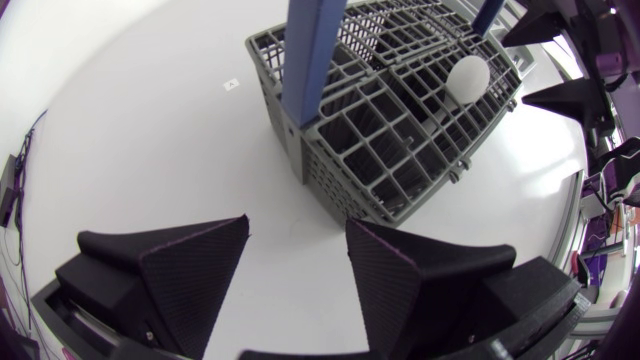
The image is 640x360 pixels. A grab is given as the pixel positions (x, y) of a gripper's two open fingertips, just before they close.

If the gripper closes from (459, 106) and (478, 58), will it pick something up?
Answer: No

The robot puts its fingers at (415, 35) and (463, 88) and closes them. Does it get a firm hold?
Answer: No

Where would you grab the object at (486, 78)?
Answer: [[440, 45], [499, 117]]

